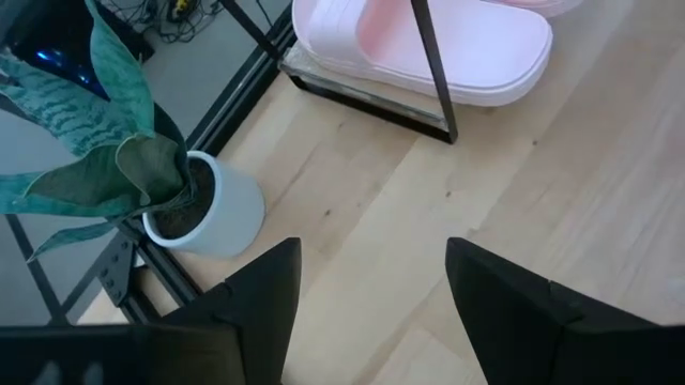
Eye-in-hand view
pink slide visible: yes
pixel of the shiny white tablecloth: no shiny white tablecloth visible
